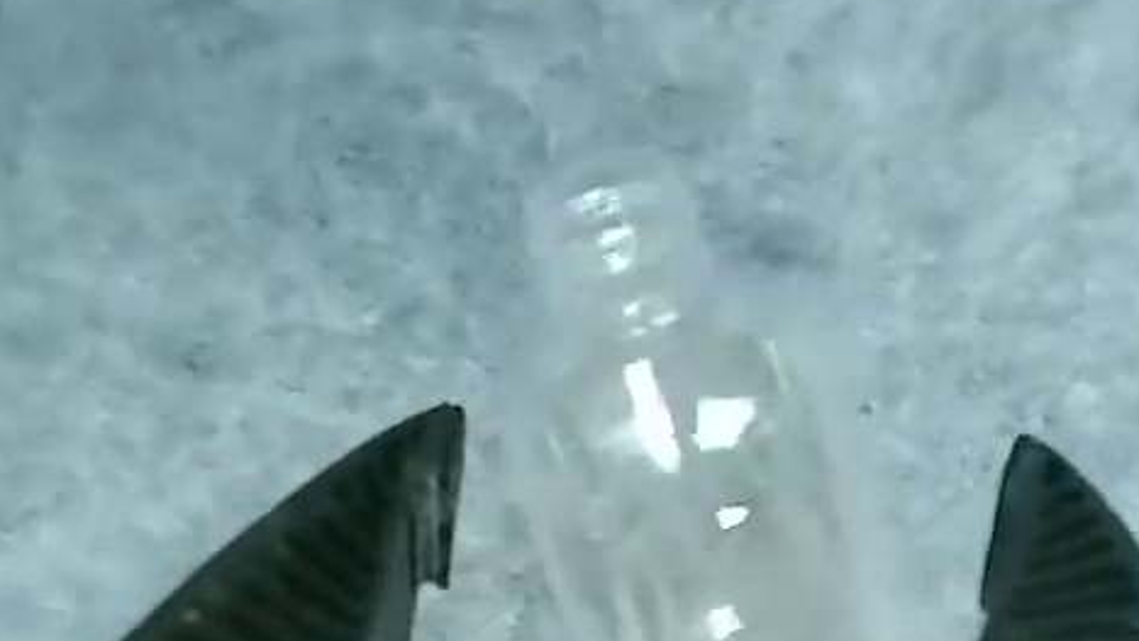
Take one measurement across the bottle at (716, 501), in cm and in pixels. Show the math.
Real span ≈ 4.8 cm
Edge pixels: (541, 565), (846, 455)
Span in pixels = sqrt((846 - 541)^2 + (565 - 455)^2) = 324 px
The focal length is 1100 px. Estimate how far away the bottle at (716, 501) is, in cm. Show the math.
Depth = focal length * real span / span in pixels = 1100 * 4.8 / 324 = 16.3 cm
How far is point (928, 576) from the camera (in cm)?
16.5
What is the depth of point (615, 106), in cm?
13.8
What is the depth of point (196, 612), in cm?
9.1
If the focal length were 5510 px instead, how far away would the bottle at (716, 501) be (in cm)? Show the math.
Depth = focal length * real span / span in pixels = 5510 * 4.8 / 324 = 81.6 cm
